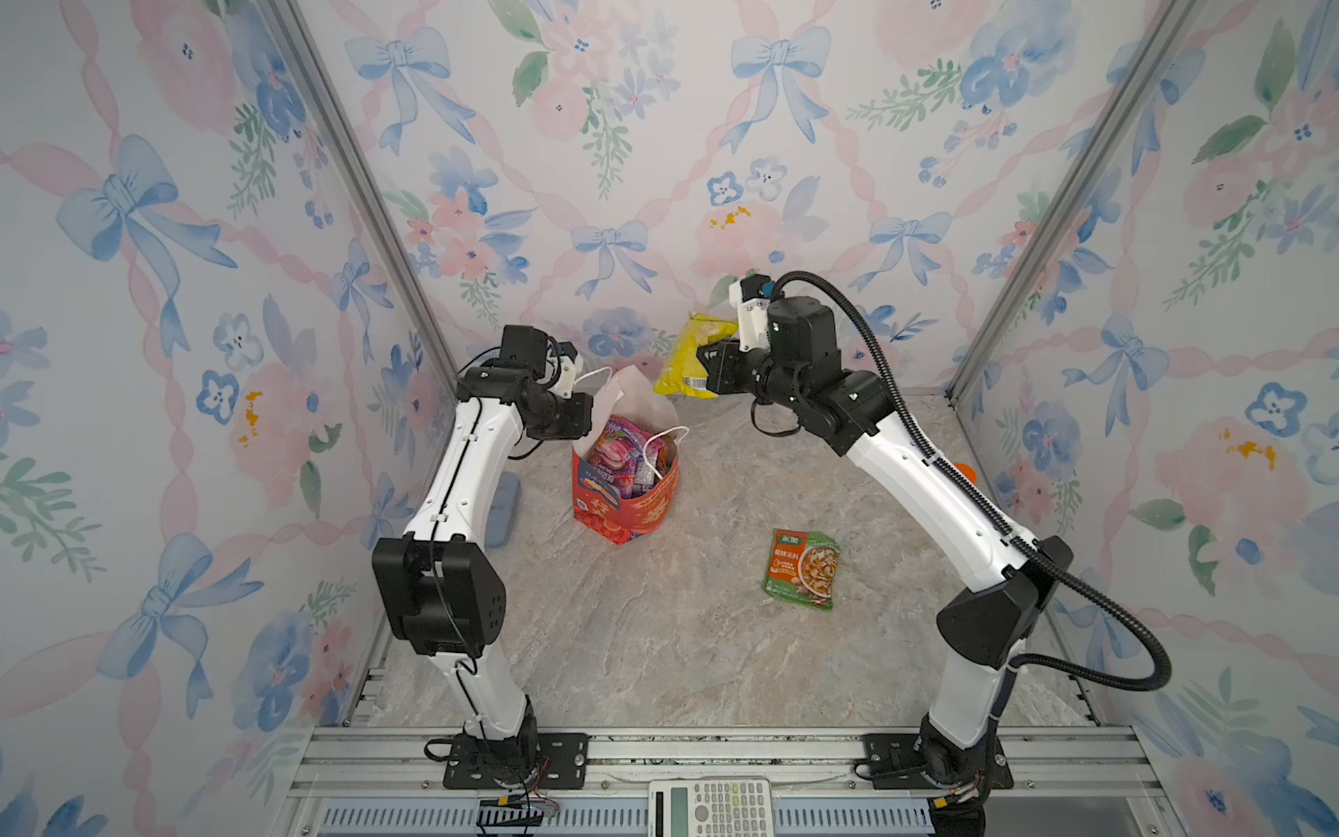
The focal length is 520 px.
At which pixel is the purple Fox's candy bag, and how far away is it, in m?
(629, 456), 0.852 m
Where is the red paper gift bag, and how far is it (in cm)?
(625, 473), 84.4 cm
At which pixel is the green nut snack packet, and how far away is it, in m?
(803, 566), 0.942 m
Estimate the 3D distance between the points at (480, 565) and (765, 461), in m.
0.736
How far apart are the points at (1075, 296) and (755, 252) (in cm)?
56.8
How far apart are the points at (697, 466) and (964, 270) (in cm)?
66.0
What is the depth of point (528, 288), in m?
1.055
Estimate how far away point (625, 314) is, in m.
1.112
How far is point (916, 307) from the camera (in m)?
1.101
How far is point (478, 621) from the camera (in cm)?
48.7
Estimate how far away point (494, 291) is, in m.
1.063
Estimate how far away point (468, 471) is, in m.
0.523
